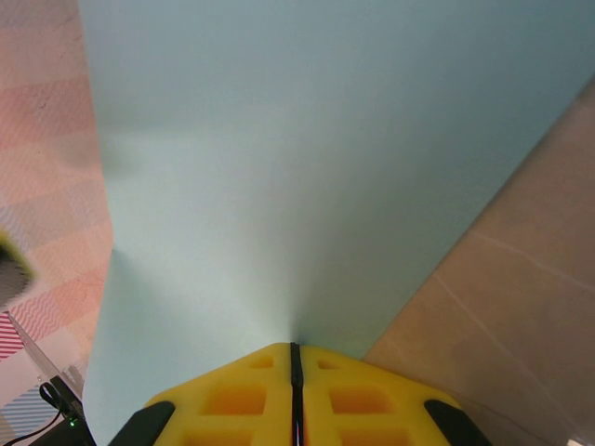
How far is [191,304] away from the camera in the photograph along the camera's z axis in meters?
0.119

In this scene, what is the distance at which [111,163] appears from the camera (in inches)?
4.66

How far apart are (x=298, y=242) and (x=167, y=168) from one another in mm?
45

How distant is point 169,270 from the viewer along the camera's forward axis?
0.120m

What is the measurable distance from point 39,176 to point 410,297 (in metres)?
0.185

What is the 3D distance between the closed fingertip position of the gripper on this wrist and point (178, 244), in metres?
0.049

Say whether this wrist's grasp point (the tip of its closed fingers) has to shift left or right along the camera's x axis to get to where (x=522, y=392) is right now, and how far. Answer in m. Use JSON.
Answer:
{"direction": "right", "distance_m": 0.035}

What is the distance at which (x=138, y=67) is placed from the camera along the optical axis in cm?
8.7

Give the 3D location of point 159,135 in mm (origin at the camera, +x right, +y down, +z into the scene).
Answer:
(-34, -23, 93)

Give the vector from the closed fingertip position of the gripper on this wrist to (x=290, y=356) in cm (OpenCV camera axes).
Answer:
(-0.2, -0.6, -1.2)

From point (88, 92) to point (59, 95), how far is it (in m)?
0.024

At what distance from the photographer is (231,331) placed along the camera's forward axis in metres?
0.109

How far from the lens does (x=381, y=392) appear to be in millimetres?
68

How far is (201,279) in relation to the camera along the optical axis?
108mm

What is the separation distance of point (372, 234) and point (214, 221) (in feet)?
0.148

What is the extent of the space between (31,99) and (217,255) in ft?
0.357

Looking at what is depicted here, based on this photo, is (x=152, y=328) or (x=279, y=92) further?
(x=152, y=328)

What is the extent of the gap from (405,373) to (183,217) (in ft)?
0.224

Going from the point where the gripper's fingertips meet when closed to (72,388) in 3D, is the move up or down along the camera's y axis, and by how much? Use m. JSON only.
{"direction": "down", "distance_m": 0.174}

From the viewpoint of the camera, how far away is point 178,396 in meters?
0.065

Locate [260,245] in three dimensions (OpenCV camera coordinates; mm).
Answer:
(-7, 5, 85)

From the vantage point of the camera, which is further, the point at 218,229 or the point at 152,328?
the point at 152,328

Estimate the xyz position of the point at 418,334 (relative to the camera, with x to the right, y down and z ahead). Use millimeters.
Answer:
(23, 20, 66)

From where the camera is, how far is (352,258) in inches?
2.70

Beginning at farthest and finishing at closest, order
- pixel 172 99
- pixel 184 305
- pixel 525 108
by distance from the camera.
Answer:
1. pixel 184 305
2. pixel 172 99
3. pixel 525 108

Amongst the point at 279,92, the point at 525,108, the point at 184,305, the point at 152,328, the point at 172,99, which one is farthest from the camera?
the point at 152,328

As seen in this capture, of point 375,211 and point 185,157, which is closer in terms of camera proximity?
point 375,211
